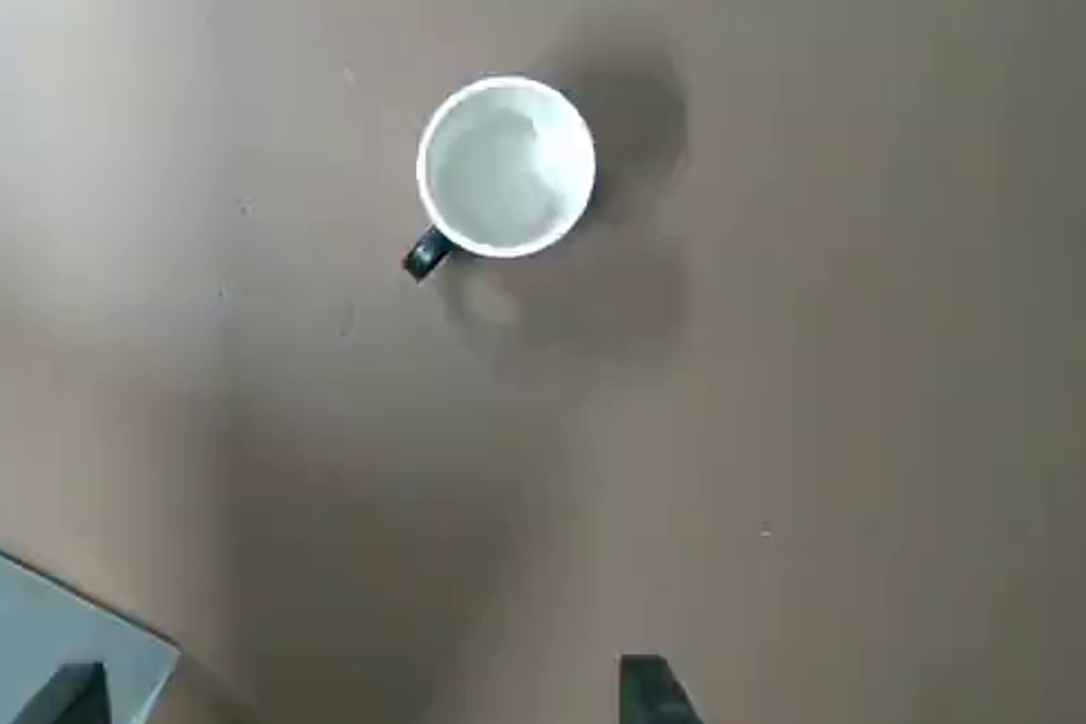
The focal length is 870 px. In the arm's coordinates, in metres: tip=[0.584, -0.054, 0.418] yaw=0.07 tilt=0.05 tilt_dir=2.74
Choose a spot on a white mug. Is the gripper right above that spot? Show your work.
White mug: at (509, 151)
Spot straight below the gripper: (436, 387)
Gap right in the image ~ 0.047 m
Gap up in the image ~ 0.149 m
Image right, in the arm's axes = (cos(yaw), sin(yaw)) = (cos(0.07), sin(0.07)) = (0.998, 0.070)
Image up, in the arm's axes = (-sin(yaw), cos(yaw)) = (-0.070, 0.998)
Move = gap right * image right + gap up * image up = 0.047 * (0.998, 0.070) + 0.149 * (-0.070, 0.998) = (0.036, 0.152) m
Goal = tip + move = (0.584, -0.054) + (0.036, 0.152) = (0.620, 0.098) m
Length of the move = sqrt(0.036**2 + 0.152**2) = 0.156 m
Lined up (within 0.02 m)? 0.156 >= 0.02, so no
